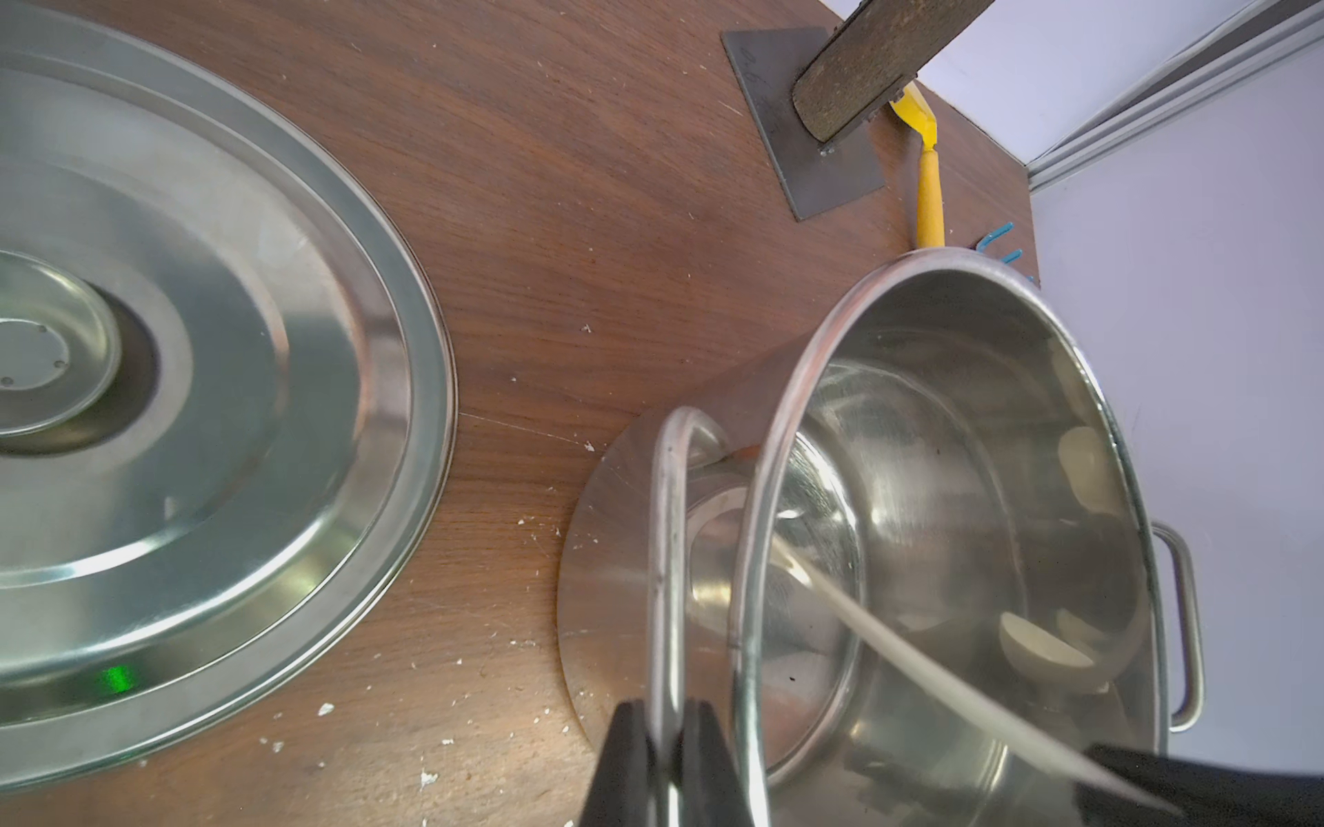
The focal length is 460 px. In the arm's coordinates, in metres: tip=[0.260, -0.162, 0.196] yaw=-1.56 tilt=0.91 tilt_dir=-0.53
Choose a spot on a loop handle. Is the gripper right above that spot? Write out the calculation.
Loop handle: pixel (670, 545)
Going straight down, the gripper lands at: (475, 623)
Gap right in the image ≈ -0.004 m
Gap up in the image ≈ 0.028 m
Image right, in the arm's axes = (cos(yaw), sin(yaw)) = (cos(-1.56), sin(-1.56)) = (0.011, -1.000)
Image up, in the arm's axes = (-sin(yaw), cos(yaw)) = (1.000, 0.011)
Move = gap right × image right + gap up × image up = -0.004 × (0.011, -1.000) + 0.028 × (1.000, 0.011) = (0.028, 0.004) m
Goal = tip + move = (0.260, -0.162) + (0.028, 0.004) = (0.288, -0.158) m
Length of the move = √(0.028² + 0.004²) = 0.028 m
Lined up (within 0.02 m)? 0.028 ≥ 0.02, so no
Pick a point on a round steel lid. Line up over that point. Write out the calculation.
Round steel lid: pixel (214, 395)
Going straight down, the gripper lands at: (475, 623)
Gap right in the image ≈ -0.113 m
Gap up in the image ≈ 0.089 m
Image right, in the arm's axes = (cos(yaw), sin(yaw)) = (cos(-1.56), sin(-1.56)) = (0.011, -1.000)
Image up, in the arm's axes = (-sin(yaw), cos(yaw)) = (1.000, 0.011)
Move = gap right × image right + gap up × image up = -0.113 × (0.011, -1.000) + 0.089 × (1.000, 0.011) = (0.088, 0.114) m
Goal = tip + move = (0.260, -0.162) + (0.088, 0.114) = (0.348, -0.048) m
Length of the move = √(0.088² + 0.114²) = 0.144 m
Lined up before the move (within 0.02 m)? 0.144 ≥ 0.02, so no
